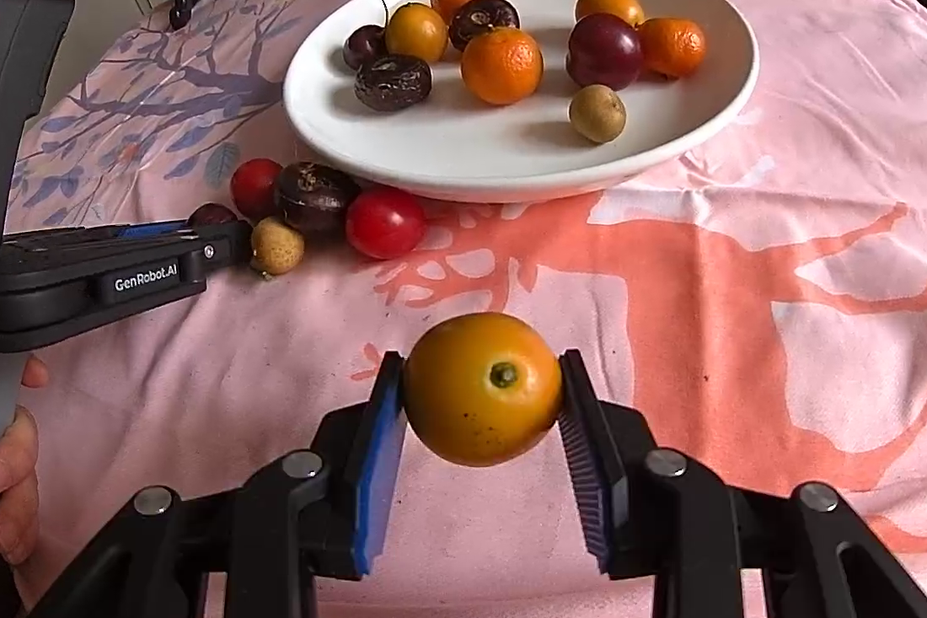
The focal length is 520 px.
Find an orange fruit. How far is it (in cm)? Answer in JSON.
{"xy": [485, 400], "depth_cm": 10.0}
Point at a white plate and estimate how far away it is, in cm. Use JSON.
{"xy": [662, 156], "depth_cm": 18.1}
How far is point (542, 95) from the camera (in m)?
0.262
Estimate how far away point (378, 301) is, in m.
0.200
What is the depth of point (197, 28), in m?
0.474
